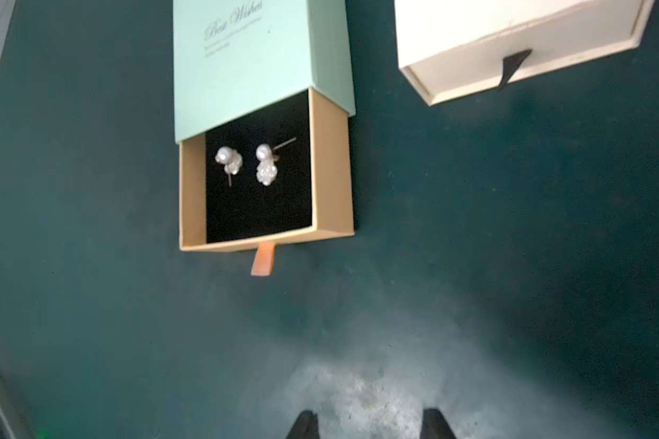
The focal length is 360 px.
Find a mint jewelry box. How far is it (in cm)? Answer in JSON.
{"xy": [262, 60], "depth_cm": 16.8}
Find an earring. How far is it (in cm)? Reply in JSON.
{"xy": [226, 157], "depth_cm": 18.3}
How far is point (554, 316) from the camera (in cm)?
13.7
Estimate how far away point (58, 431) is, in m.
0.29
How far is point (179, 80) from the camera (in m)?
0.20
